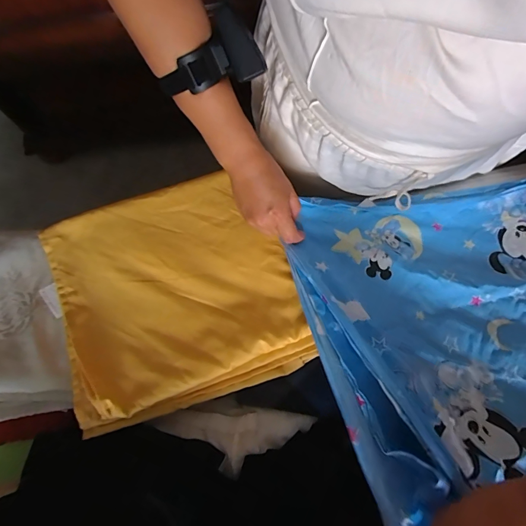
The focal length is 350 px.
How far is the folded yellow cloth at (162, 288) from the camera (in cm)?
47.9
